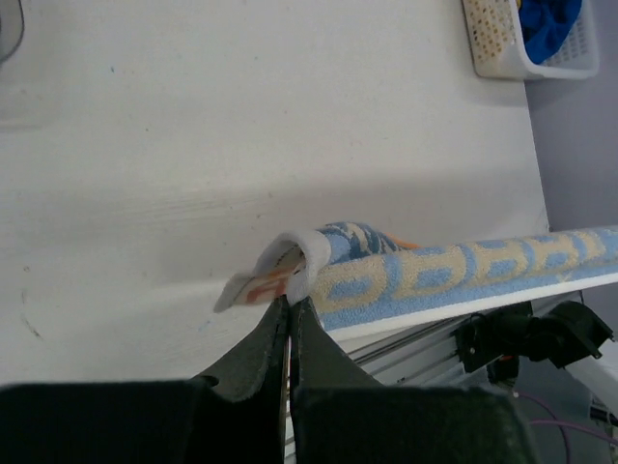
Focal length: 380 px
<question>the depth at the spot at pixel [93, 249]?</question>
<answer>0.341 metres.</answer>
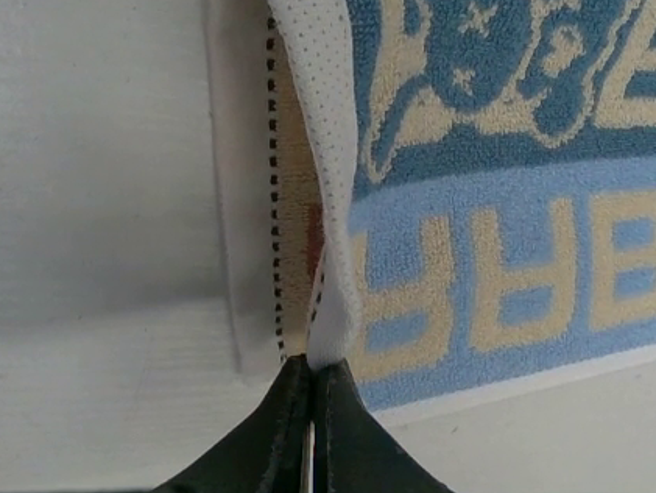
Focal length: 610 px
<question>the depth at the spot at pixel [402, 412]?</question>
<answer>0.200 metres.</answer>
